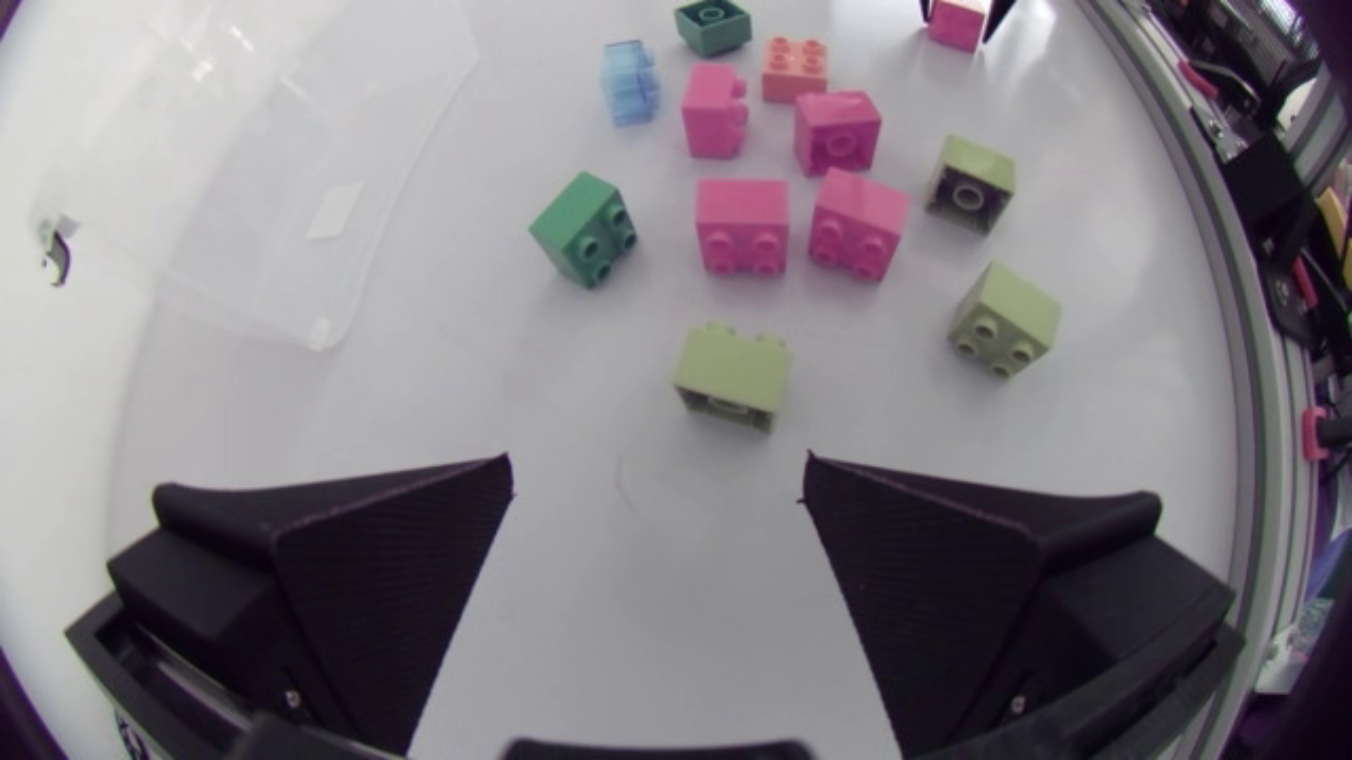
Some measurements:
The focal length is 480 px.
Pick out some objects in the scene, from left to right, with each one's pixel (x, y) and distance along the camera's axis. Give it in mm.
light green toy block: [588, 229], 165 mm
clear blue toy block: [630, 87], 199 mm
dark green toy block: [710, 28], 212 mm
pink toy block: [715, 115], 177 mm
light green toy block: [723, 374], 134 mm
pink toy block: [742, 224], 152 mm
pink toy block: [789, 68], 192 mm
pink toy block: [841, 129], 165 mm
pink toy block: [858, 222], 145 mm
pink toy block: [958, 24], 196 mm
light green toy block: [972, 184], 149 mm
light green toy block: [1006, 324], 124 mm

